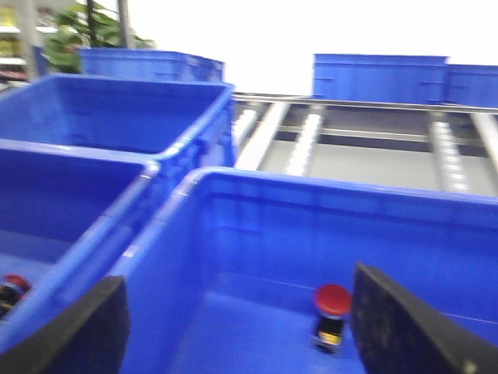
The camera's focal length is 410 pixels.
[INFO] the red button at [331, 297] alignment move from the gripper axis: right 10 centimeters and down 18 centimeters
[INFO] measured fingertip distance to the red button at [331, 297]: 33 centimeters
